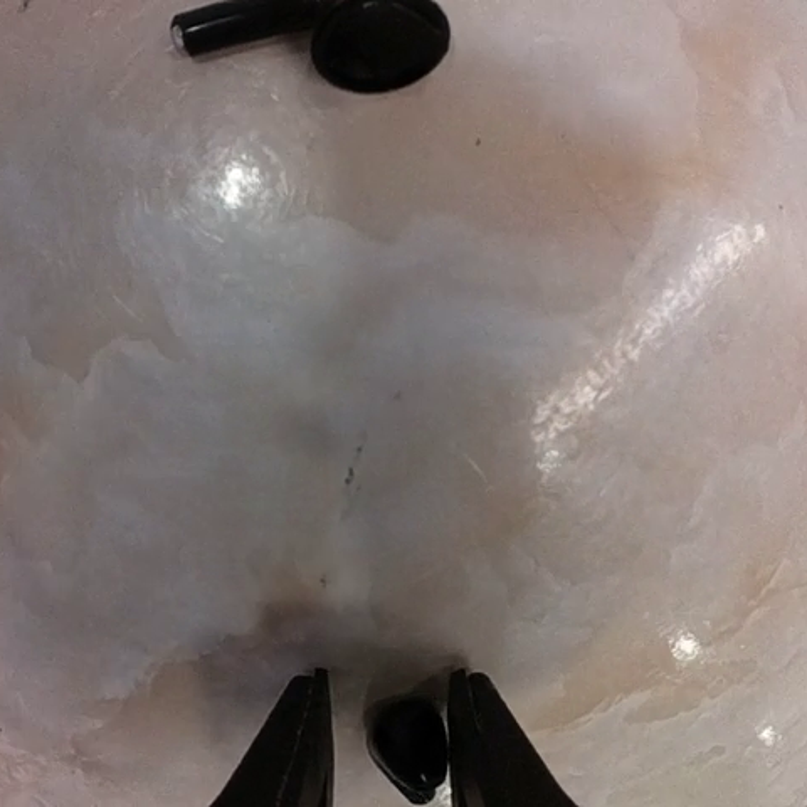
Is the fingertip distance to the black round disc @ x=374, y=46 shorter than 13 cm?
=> yes
